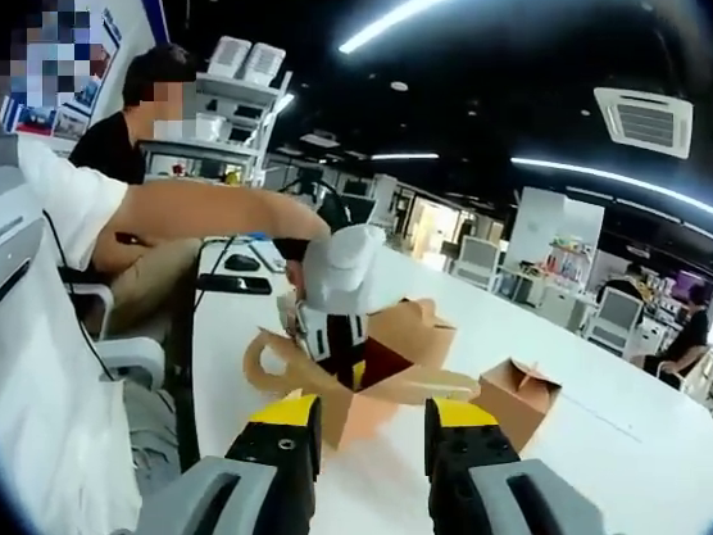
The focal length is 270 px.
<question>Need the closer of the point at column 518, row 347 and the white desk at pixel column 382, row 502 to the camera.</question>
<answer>the white desk at pixel column 382, row 502</answer>
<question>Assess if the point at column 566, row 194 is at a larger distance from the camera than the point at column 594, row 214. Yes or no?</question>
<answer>yes</answer>
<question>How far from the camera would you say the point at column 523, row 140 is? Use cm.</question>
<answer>299 centimetres</answer>
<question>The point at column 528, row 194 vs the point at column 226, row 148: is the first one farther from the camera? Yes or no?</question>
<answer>yes</answer>
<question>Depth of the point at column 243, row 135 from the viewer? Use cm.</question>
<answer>327 centimetres</answer>
